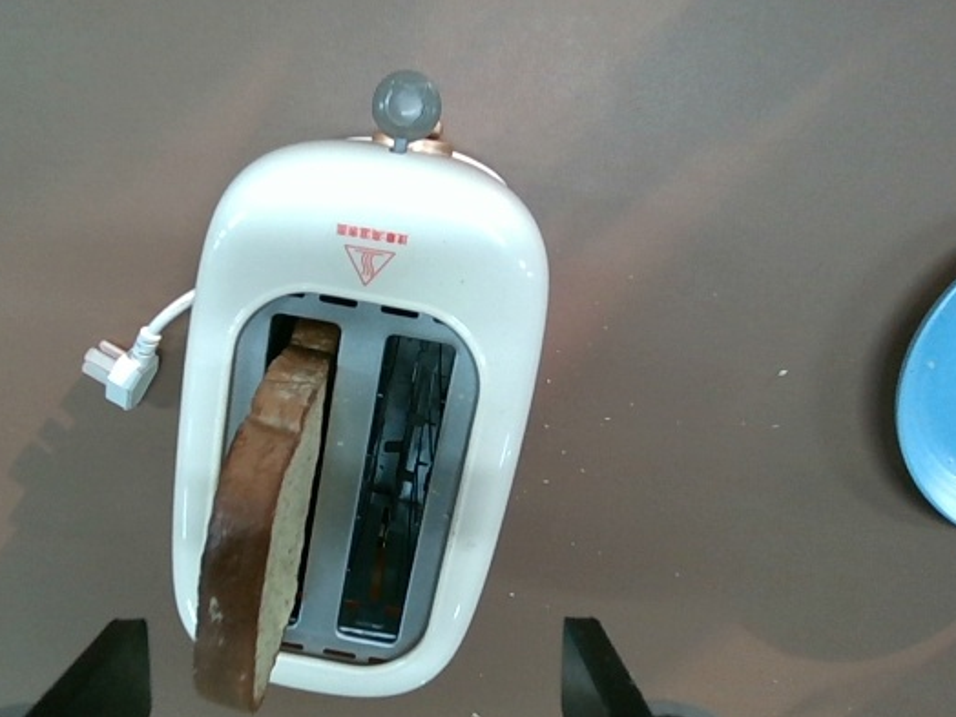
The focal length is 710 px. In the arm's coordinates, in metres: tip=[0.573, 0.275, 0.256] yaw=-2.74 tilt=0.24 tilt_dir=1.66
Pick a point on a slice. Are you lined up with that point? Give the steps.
Slice: pixel (252, 559)
Going straight down, the gripper lands at: (397, 431)
Offset right in the picture ≈ -0.034 m
Offset up in the picture ≈ -0.001 m
Picture right, in the arm's axes = (cos(yaw), sin(yaw)) = (cos(-2.74), sin(-2.74)) = (-0.920, -0.391)
Picture up, in the arm's axes = (-sin(yaw), cos(yaw)) = (0.391, -0.920)
Move = offset right × picture right + offset up × picture up = -0.034 × (-0.920, -0.391) + (-0.001) × (0.391, -0.920) = (0.031, 0.014) m
Goal = tip + move = (0.573, 0.275) + (0.031, 0.014) = (0.604, 0.289) m
Distance to move = √(0.031² + 0.014²) = 0.034 m
Lined up (within 0.02 m)? 0.034 ≥ 0.02, so no
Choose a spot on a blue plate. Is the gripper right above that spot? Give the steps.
Blue plate: pixel (940, 369)
Going straight down, the gripper lands at: (397, 431)
Offset right in the picture ≈ 0.300 m
Offset up in the picture ≈ -0.021 m (as if seen from straight overhead; perspective puts the point's pixel above the landing spot)
Picture right, in the arm's axes = (cos(yaw), sin(yaw)) = (cos(-2.74), sin(-2.74)) = (-0.920, -0.391)
Picture up, in the arm's axes = (-sin(yaw), cos(yaw)) = (0.391, -0.920)
Move = offset right × picture right + offset up × picture up = 0.300 × (-0.920, -0.391) + (-0.021) × (0.391, -0.920) = (-0.284, -0.098) m
Goal = tip + move = (0.573, 0.275) + (-0.284, -0.098) = (0.289, 0.177) m
Distance to move = √((-0.284)² + (-0.098)²) = 0.300 m
Lined up (within 0.02 m)? 0.300 ≥ 0.02, so no
